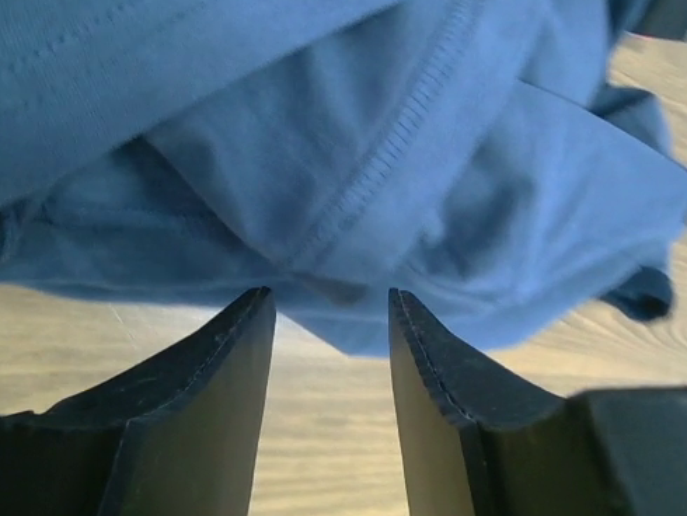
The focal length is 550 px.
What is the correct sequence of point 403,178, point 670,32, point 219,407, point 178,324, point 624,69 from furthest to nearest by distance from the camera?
point 624,69 → point 670,32 → point 178,324 → point 403,178 → point 219,407

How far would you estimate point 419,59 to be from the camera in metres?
0.124

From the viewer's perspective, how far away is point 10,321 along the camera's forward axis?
16.4cm

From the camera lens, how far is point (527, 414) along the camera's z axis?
6.8 centimetres

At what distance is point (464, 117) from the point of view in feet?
0.436

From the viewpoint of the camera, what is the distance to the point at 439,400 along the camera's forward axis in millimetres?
74

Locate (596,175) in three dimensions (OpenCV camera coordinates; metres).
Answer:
(0.080, -0.026, 0.171)

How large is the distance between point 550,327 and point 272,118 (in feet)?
0.738

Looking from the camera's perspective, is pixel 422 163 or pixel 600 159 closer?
pixel 422 163

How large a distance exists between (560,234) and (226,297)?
10.4 cm

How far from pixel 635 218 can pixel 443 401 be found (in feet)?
0.478

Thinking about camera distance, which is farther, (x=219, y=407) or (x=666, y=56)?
(x=666, y=56)

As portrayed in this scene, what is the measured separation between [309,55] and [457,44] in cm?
3.6

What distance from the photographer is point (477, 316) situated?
18.0 cm

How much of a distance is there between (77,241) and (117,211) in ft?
0.042

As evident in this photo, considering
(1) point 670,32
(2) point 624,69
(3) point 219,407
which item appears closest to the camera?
(3) point 219,407

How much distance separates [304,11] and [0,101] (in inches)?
2.26

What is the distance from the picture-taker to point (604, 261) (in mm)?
193

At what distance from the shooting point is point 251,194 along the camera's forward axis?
12.6cm

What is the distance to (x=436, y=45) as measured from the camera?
125 mm

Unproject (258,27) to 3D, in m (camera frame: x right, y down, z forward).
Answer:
(-0.016, -0.045, 0.105)

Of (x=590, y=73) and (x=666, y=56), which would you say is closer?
(x=590, y=73)

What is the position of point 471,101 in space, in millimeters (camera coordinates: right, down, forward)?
(31, -38, 132)
